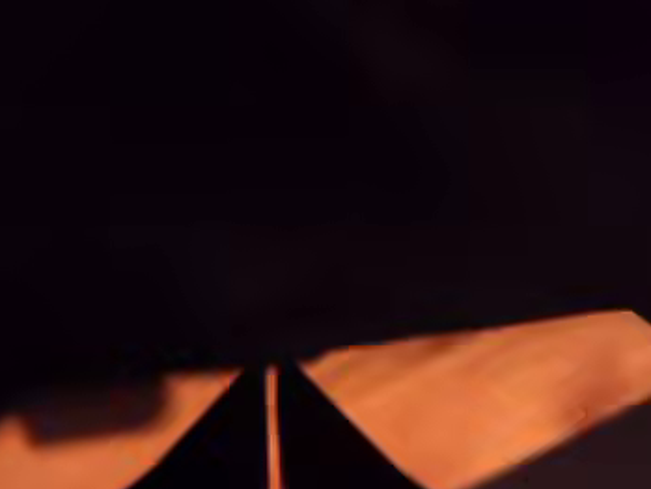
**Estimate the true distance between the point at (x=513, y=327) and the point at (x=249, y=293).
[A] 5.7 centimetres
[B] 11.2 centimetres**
A

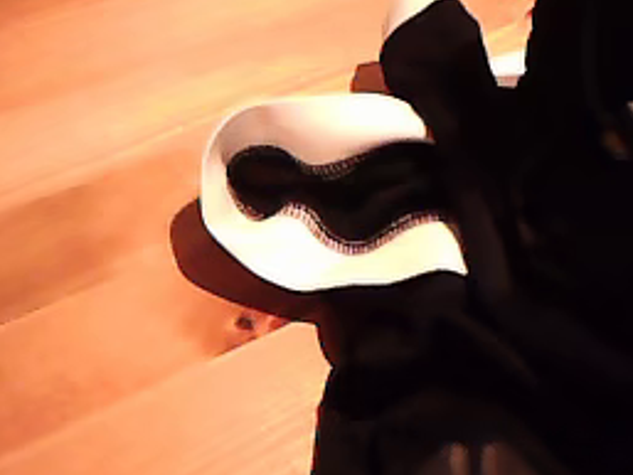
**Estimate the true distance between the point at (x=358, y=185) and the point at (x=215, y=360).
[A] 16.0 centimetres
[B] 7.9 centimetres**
B

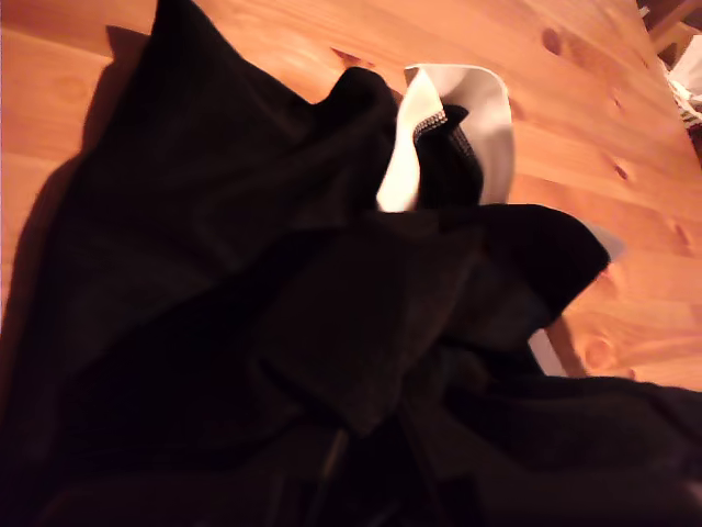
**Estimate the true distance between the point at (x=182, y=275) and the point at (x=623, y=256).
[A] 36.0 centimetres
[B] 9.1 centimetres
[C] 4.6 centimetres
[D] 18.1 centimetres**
A

